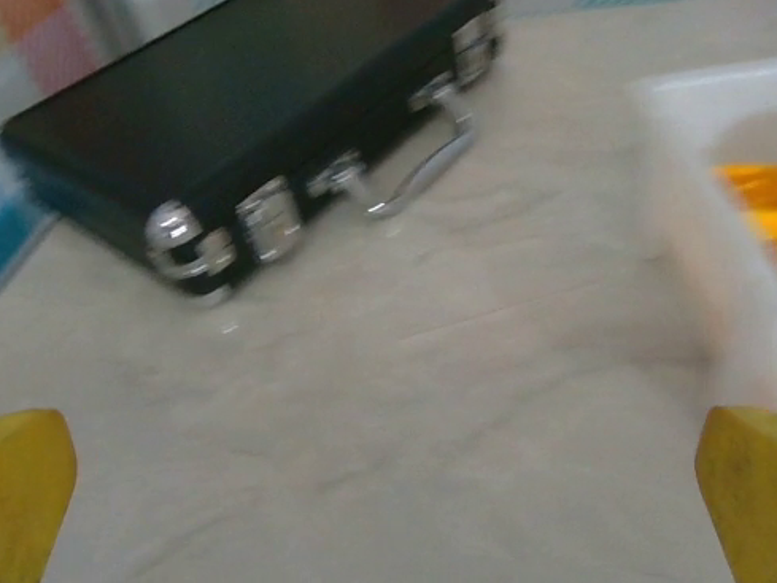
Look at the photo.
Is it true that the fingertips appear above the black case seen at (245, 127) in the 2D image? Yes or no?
No
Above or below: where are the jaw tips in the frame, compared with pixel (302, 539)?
Above
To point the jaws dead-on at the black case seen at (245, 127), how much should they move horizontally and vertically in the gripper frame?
2.8 inches left, 1.4 inches down
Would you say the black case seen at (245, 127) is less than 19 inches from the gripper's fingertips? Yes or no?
Yes
